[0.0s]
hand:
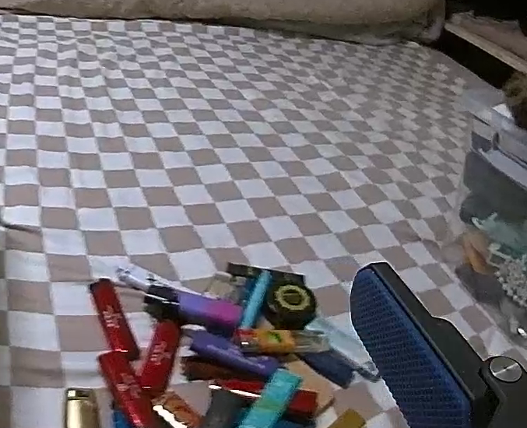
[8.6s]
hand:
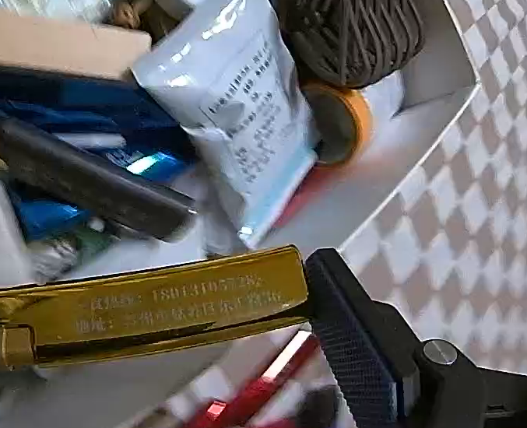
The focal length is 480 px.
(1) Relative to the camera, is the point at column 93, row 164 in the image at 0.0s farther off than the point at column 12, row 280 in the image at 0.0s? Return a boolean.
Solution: True
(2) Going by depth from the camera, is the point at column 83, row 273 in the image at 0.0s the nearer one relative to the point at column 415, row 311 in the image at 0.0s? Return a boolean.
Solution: False
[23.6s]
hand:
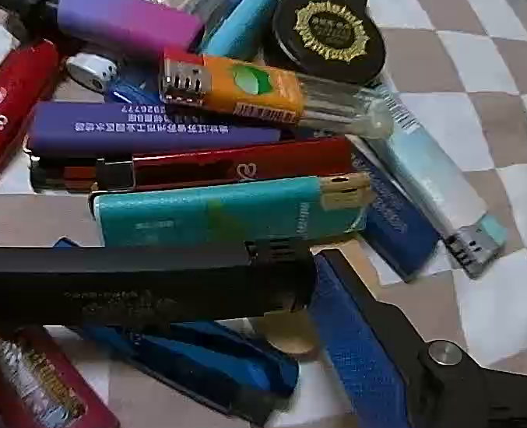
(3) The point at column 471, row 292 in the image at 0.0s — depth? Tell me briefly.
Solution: Close to 52.6 cm.
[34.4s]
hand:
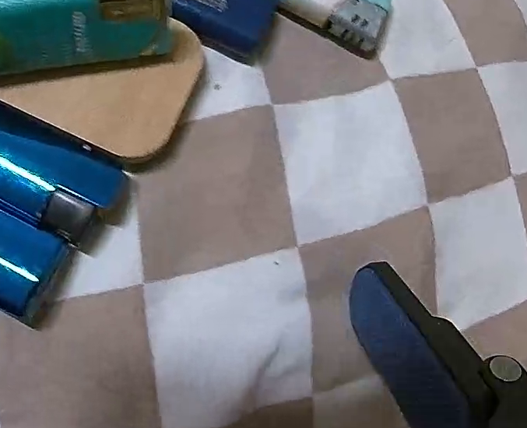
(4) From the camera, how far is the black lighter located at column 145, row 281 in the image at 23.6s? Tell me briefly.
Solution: About 10.6 cm from the camera.
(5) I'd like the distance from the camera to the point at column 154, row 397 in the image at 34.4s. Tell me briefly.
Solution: 11.2 cm or so.
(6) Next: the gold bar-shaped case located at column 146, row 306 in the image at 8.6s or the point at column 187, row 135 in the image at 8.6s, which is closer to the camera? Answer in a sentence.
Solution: The gold bar-shaped case located at column 146, row 306 in the image at 8.6s is nearer the lens.
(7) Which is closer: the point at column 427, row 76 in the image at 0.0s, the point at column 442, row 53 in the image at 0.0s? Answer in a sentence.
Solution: The point at column 427, row 76 in the image at 0.0s is closer.
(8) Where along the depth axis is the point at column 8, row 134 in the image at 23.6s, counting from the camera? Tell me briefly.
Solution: 14.3 cm or so.
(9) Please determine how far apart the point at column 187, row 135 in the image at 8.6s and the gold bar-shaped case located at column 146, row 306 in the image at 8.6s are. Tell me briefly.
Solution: Looks like 9.1 cm.
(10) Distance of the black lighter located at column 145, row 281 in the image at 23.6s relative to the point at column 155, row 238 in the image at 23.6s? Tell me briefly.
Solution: Approximately 2.8 cm.
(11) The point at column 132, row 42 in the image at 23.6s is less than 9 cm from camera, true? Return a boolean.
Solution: False
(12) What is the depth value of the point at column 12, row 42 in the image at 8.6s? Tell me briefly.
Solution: Roughly 12.6 cm from the viewpoint.
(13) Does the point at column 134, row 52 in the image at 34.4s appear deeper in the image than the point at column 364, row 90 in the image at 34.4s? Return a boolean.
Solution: False
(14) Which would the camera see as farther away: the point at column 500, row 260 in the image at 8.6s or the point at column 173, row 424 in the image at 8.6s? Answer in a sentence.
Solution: The point at column 500, row 260 in the image at 8.6s is further.
